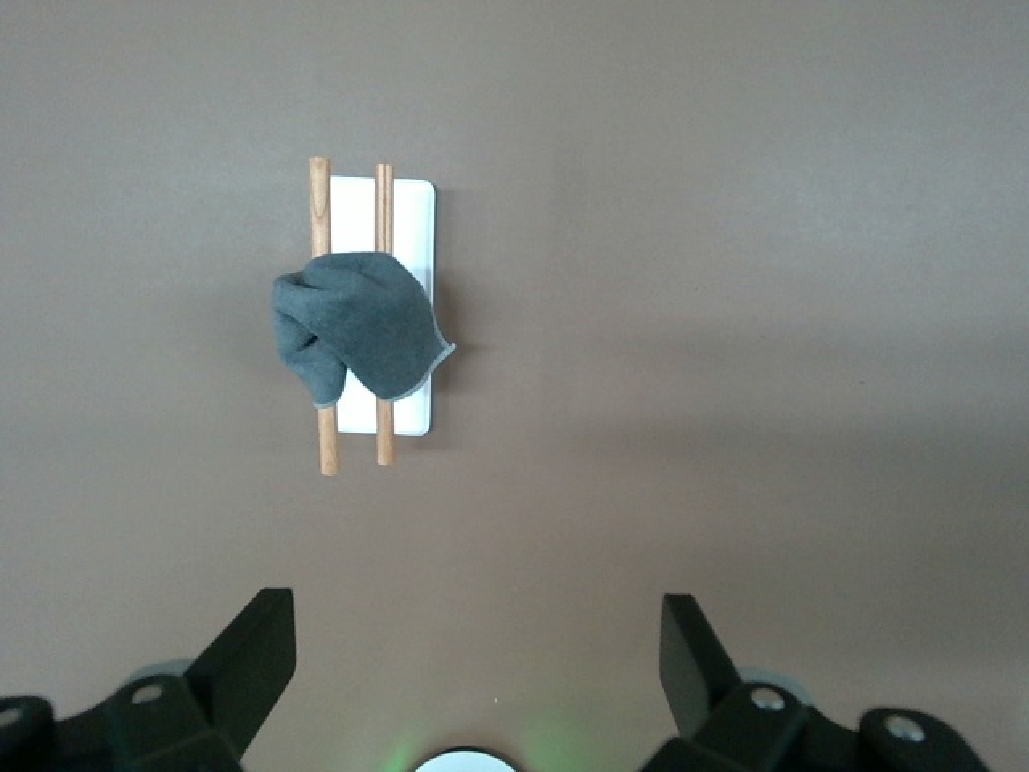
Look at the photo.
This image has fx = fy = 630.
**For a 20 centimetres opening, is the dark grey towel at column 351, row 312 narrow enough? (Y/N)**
Y

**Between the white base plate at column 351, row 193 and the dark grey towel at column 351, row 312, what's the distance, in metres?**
0.189 metres

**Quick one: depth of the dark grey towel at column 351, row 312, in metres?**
0.434 metres

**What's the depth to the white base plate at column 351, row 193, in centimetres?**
56.9 centimetres

